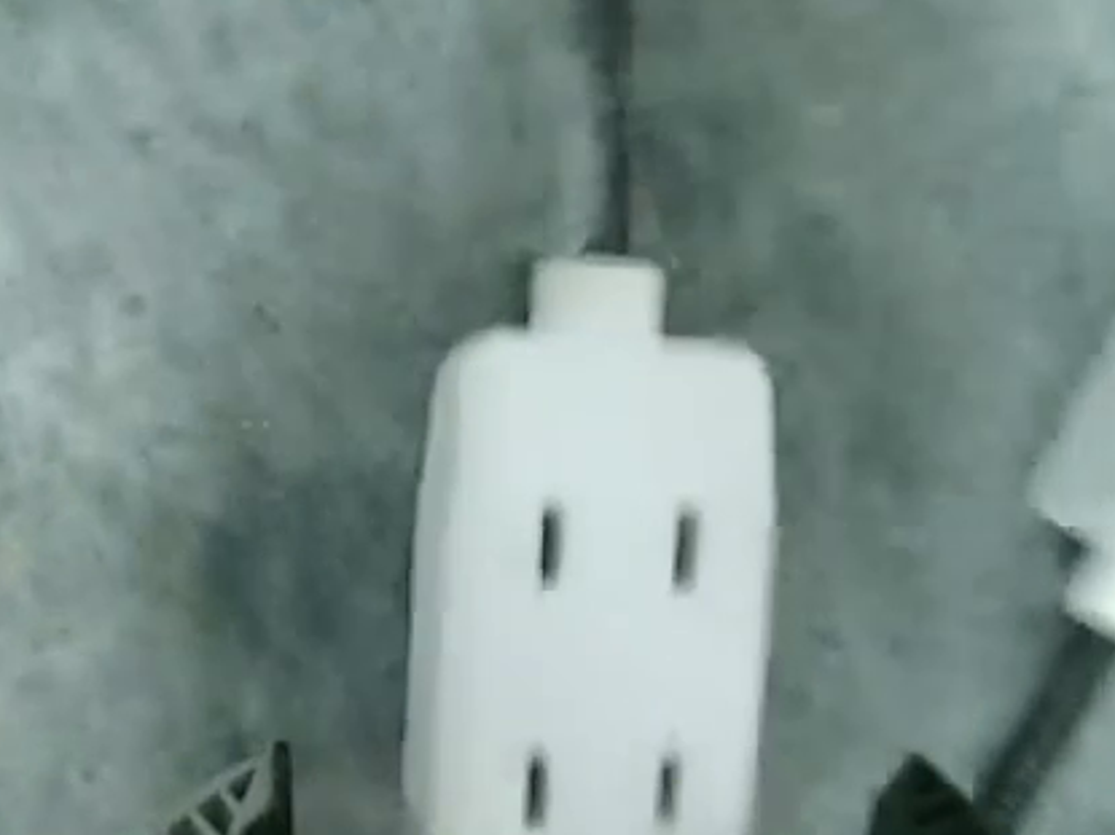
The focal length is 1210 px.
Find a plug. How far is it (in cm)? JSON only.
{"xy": [595, 527], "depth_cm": 10.5}
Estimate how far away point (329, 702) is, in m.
0.13
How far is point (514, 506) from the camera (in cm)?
10.4
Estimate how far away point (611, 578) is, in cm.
10.6
